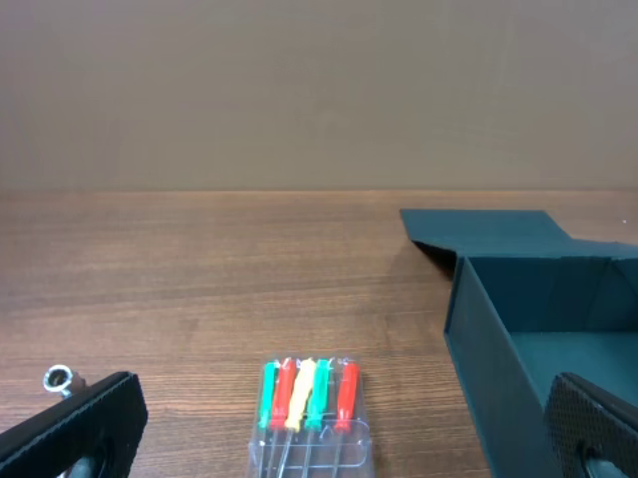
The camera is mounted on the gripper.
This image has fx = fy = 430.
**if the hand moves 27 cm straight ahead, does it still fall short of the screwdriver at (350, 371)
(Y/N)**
N.

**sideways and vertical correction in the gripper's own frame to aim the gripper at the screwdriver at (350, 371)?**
Right 0.1 cm, then down 14.8 cm.

